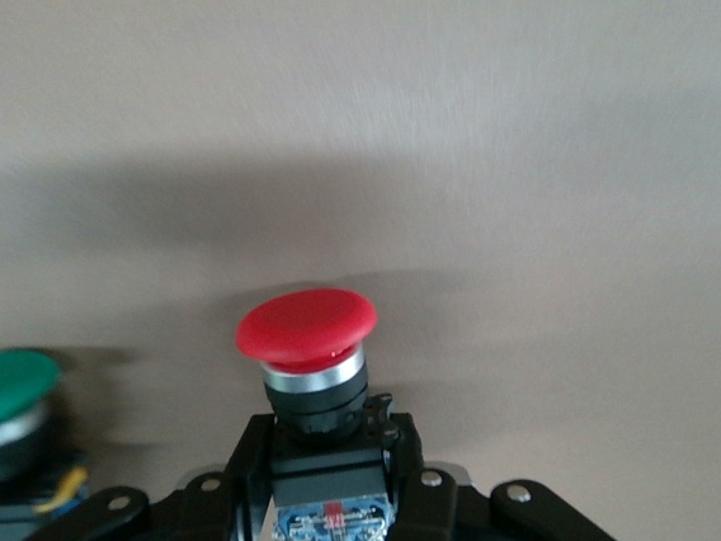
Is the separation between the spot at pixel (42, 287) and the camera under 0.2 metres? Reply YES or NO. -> YES
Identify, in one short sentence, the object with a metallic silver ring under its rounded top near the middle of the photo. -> It is a mushroom-style push button.
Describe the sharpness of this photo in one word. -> Soft
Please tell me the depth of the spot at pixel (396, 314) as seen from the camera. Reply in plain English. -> The camera is separated from the spot at pixel (396, 314) by 0.175 metres.
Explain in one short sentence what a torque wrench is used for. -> A torque wrench is used to tighten a bolt or nut to a specific torque.
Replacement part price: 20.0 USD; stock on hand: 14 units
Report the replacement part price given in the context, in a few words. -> 20.0 USD
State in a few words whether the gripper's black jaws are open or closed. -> Closed around an object
